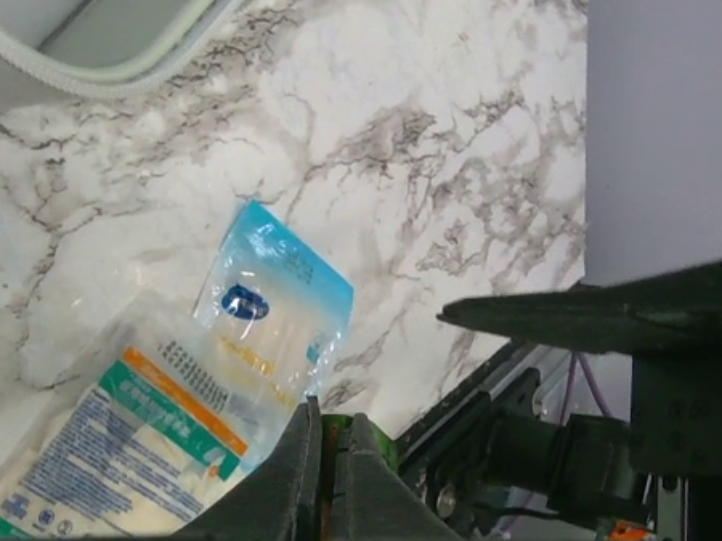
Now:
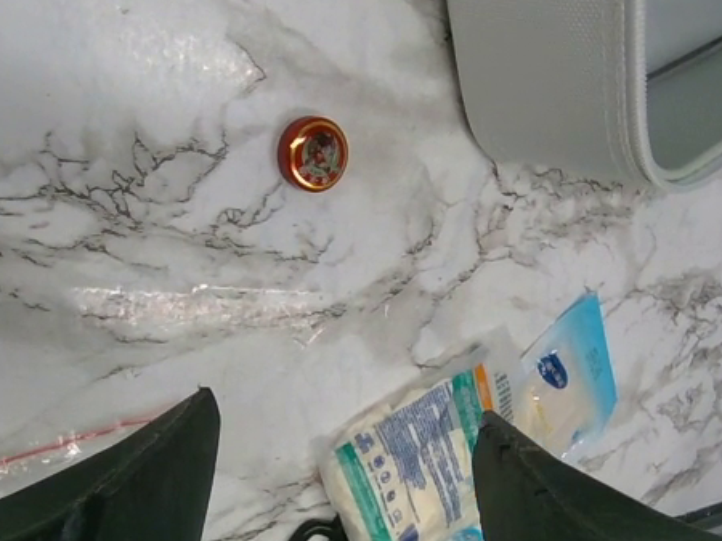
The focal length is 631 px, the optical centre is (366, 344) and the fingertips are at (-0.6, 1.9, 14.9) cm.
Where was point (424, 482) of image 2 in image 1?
[128, 502]
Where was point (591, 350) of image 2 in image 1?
[286, 258]
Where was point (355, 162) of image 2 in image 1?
out of view
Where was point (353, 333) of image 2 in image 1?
out of view
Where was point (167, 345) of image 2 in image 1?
out of view
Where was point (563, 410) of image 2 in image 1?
[279, 336]
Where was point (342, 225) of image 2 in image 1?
out of view
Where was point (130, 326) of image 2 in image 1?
out of view
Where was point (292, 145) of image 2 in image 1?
out of view
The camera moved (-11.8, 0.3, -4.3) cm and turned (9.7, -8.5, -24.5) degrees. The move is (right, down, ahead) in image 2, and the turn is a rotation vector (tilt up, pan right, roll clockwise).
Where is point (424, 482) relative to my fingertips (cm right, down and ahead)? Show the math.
In image 1: (128, 502)
Lens distortion: small
Without the rotation = (128, 502) rotated by (-9.7, 8.5, 24.5) degrees = (155, 511)
Shift in x = 155 - 424 = -269 px
Pixels from centre = 155 - 366 = -211 px
Depth = (focal length · move right - pixels from centre · move ahead) / shift = (631 · (-11.8) - (-211) · (-4.3)) / (-269) = (-7445.8 - 907.3) / (-269) = -8353.1 / (-269) = 31.1 cm
Right of the camera = (x - centre x) · depth / focal length = (424 - 366) · 31.1 / 631 = 2.9 cm
Down from the camera = (y - centre y) · depth / focal length = (482 - 344) · 31.1 / 631 = 6.8 cm
From the fingertips = (right, down, depth) - fingertips = (2.9, 6.8, 31.1) - (-0.6, 1.9, 14.9) = (3.5, 4.9, 16.2) cm
Would the fingertips close on that exact spot? no
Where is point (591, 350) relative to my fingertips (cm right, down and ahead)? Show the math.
In image 1: (286, 258)
Lens distortion: small
Without the rotation = (286, 258) rotated by (-9.7, 8.5, 24.5) degrees = (398, 357)
Shift in x = 398 - 591 = -193 px
Pixels from centre = 398 - 366 = 32 px
Depth = (focal length · move right - pixels from centre · move ahead) / shift = (631 · (-11.8) - 32 · (-4.3)) / (-193) = (-7445.8 - (-137.6)) / (-193) = -7308.2 / (-193) = 37.9 cm
Right of the camera = (x - centre x) · depth / focal length = (591 - 366) · 37.9 / 631 = 13.5 cm
Down from the camera = (y - centre y) · depth / focal length = (350 - 344) · 37.9 / 631 = 0.4 cm
From the fingertips = (right, down, depth) - fingertips = (13.5, 0.4, 37.9) - (-0.6, 1.9, 14.9) = (14.1, -1.5, 23.0) cm
Would the fingertips close on that exact spot? no
